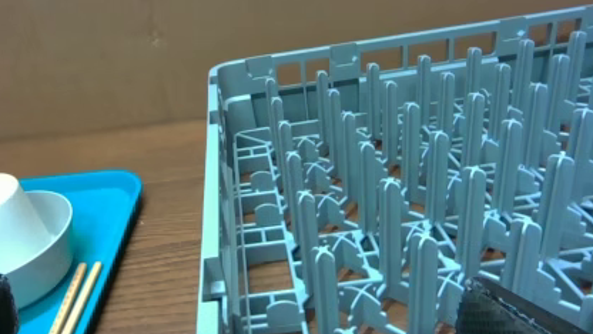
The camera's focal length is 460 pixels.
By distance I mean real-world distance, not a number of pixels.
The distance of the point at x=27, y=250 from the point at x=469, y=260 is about 321 mm.
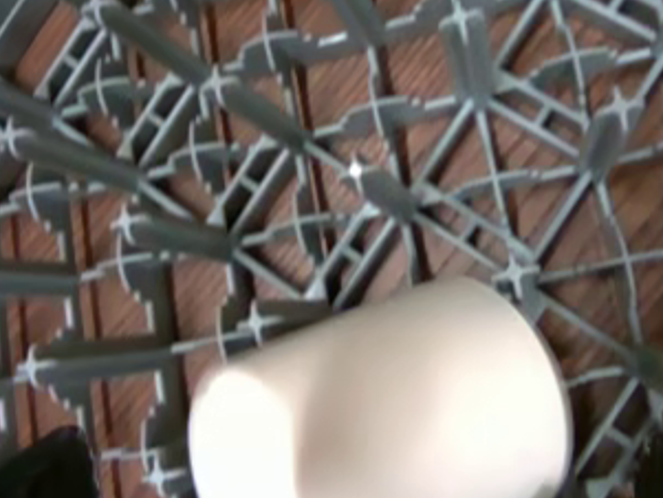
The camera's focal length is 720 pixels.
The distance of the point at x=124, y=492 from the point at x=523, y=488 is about 200 mm.
